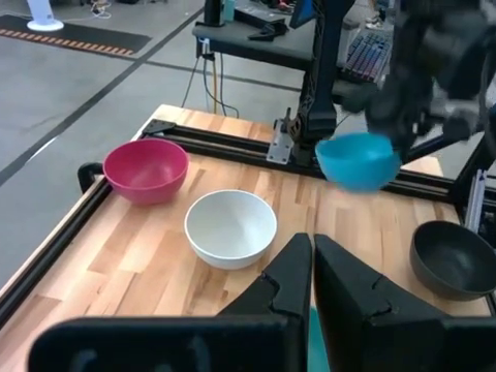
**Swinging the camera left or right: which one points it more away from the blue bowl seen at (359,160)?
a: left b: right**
a: left

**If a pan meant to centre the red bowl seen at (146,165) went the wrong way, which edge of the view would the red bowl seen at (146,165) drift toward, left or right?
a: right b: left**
b: left

